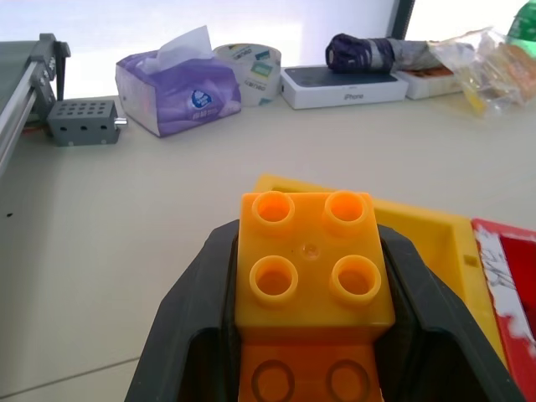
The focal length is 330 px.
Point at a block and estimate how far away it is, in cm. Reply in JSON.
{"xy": [311, 269], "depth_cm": 7.2}
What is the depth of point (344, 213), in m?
0.081
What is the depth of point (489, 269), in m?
0.152
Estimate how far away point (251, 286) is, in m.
0.067
